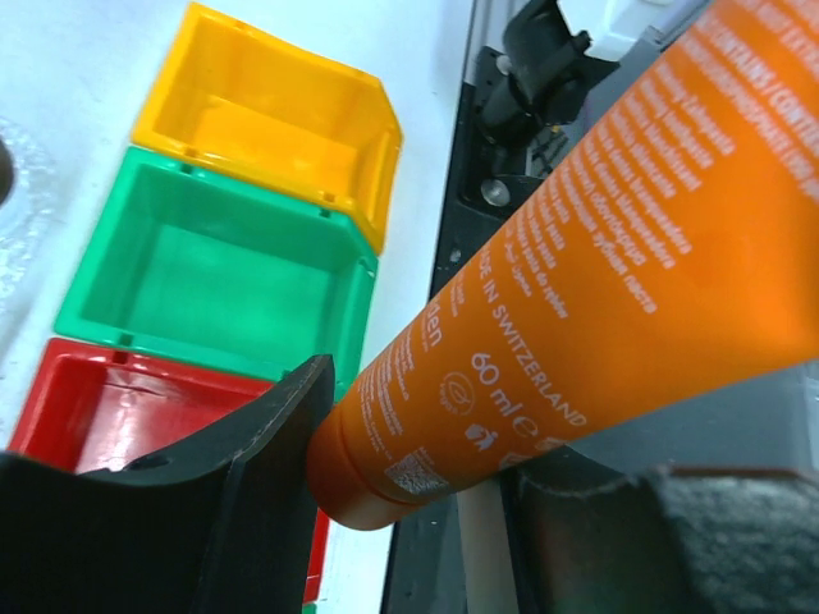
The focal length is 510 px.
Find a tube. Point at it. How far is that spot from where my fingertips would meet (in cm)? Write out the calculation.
Where the fingertips would meet: pixel (389, 370), depth ~ 14.9 cm
Tube: pixel (649, 282), depth ~ 4.7 cm
Ahead = object depth - fingertip depth = 4.7 - 14.9 = -10.2 cm
Right of the fingertips ~ 2.8 cm
Down from the fingertips ~ -2.0 cm
Total distance = sqrt(ahead**2 + right**2 + down**2) = sqrt((-10.2)**2 + 2.8**2 + (-2.0)**2) = 10.8 cm
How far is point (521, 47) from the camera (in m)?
0.410
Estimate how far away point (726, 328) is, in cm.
4.6
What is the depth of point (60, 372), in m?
0.256
